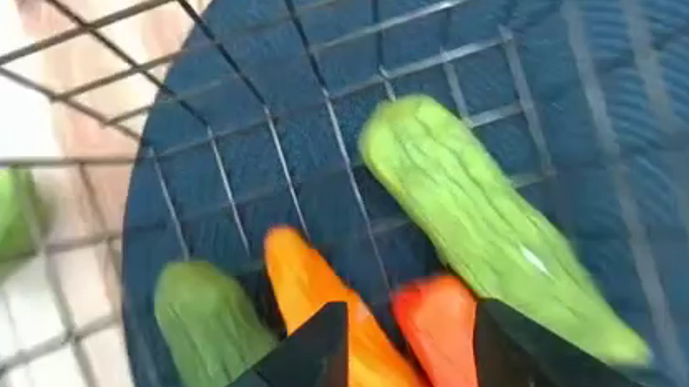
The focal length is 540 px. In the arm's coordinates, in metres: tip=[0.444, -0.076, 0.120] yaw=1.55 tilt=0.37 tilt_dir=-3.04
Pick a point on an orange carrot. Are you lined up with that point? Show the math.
Orange carrot: at (362, 379)
Where the gripper would land: (400, 277)
Error right in the image ≈ -0.014 m
Error up in the image ≈ -0.036 m
Image right, in the arm's axes = (cos(yaw), sin(yaw)) = (cos(1.55), sin(1.55)) = (0.021, 1.000)
Image up, in the arm's axes = (-sin(yaw), cos(yaw)) = (-1.000, 0.021)
Move = error right * image right + error up * image up = -0.014 * (0.021, 1.000) + (-0.036) * (-1.000, 0.021) = (0.036, -0.015) m
Goal = tip + move = (0.444, -0.076) + (0.036, -0.015) = (0.480, -0.091) m
Distance to move = sqrt(0.036^2 + (-0.015)^2) = 0.039 m
Lined up (within 0.02 m)? 0.039 >= 0.02, so no
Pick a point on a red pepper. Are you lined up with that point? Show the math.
Red pepper: at (445, 354)
Where the gripper would land: (400, 277)
Error right in the image ≈ 0.017 m
Error up in the image ≈ -0.027 m
Image right, in the arm's axes = (cos(yaw), sin(yaw)) = (cos(1.55), sin(1.55)) = (0.021, 1.000)
Image up, in the arm's axes = (-sin(yaw), cos(yaw)) = (-1.000, 0.021)
Move = error right * image right + error up * image up = 0.017 * (0.021, 1.000) + (-0.027) * (-1.000, 0.021) = (0.027, 0.016) m
Goal = tip + move = (0.444, -0.076) + (0.027, 0.016) = (0.471, -0.060) m
Distance to move = sqrt(0.027^2 + 0.016^2) = 0.031 m
Lined up (within 0.02 m)? 0.031 >= 0.02, so no
